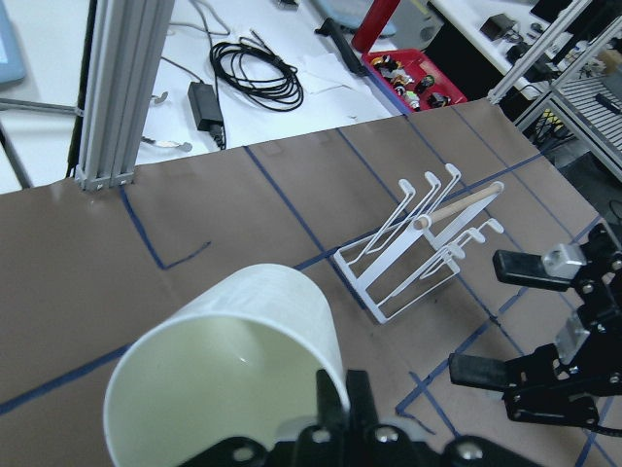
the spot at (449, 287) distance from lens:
80.1cm.
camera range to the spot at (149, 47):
45.6cm.
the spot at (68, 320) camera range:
48.5cm.
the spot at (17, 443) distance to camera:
40.4cm.
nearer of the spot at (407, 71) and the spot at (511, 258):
The spot at (511, 258).
